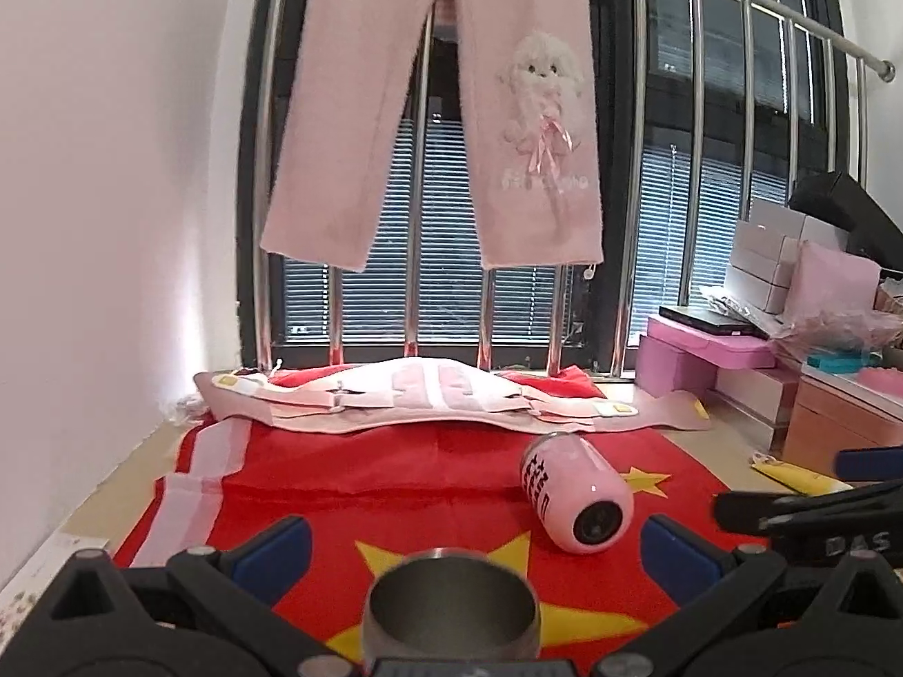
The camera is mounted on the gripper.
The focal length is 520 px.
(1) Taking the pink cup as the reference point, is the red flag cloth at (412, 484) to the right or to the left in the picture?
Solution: left
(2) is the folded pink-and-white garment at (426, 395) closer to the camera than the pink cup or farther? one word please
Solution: farther
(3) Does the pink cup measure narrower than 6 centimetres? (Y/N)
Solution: N.
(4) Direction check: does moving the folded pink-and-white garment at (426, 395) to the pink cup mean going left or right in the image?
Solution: right
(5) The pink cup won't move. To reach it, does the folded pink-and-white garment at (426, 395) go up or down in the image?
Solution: down
